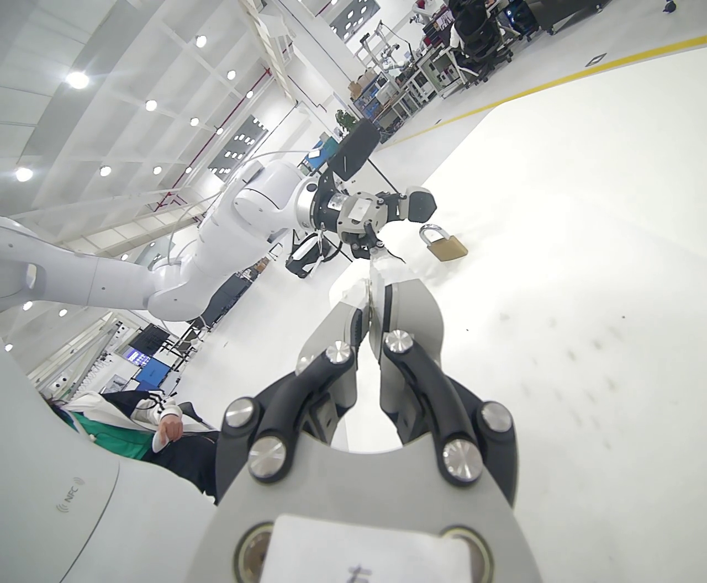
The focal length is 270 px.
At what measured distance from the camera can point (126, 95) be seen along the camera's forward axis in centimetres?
345.3

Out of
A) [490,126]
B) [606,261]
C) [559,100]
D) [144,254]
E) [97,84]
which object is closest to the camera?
[606,261]

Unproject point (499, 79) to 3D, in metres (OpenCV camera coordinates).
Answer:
(1.961, -2.591, 3.304)

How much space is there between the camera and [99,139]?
3.597m

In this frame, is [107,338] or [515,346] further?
[107,338]

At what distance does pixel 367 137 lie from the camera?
292mm

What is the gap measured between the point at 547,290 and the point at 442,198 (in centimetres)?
32.3

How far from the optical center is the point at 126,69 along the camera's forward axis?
3.149 m

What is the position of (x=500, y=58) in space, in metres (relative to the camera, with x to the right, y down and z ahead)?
(2.218, -3.205, 3.653)

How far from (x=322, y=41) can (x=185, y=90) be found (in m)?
2.514

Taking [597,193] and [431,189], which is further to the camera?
[431,189]

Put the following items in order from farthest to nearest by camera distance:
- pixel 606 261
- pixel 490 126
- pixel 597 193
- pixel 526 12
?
pixel 526 12, pixel 490 126, pixel 597 193, pixel 606 261

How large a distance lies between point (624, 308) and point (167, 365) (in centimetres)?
581.3

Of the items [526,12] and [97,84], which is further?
[526,12]

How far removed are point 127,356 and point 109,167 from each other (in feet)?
10.814

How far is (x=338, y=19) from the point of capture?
5151mm

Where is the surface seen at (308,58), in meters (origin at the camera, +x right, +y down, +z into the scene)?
(-0.716, -3.801, 4.462)

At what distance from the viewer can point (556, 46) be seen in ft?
8.295

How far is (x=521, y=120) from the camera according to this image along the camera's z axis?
46.1cm

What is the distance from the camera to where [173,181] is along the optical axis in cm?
572.2

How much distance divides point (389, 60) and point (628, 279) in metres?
6.764

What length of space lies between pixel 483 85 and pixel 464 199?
14.756 ft

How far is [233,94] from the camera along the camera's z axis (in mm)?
5383
